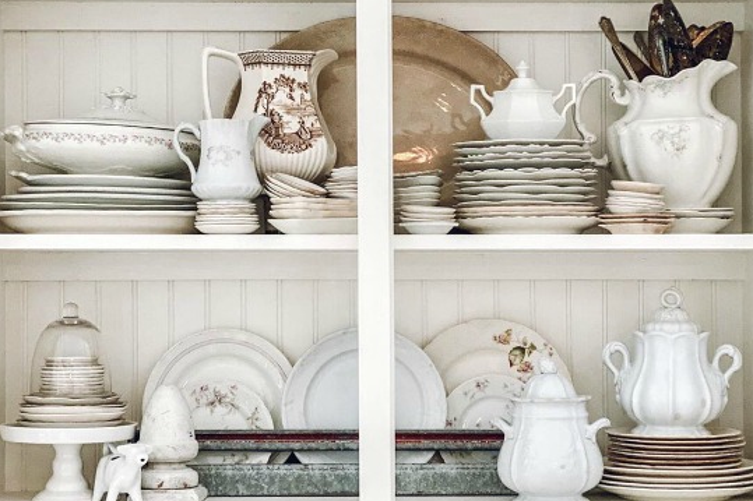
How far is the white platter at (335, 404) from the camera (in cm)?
208.2
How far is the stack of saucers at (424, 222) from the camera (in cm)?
191.7
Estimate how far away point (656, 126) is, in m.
1.976
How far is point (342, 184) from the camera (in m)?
1.938
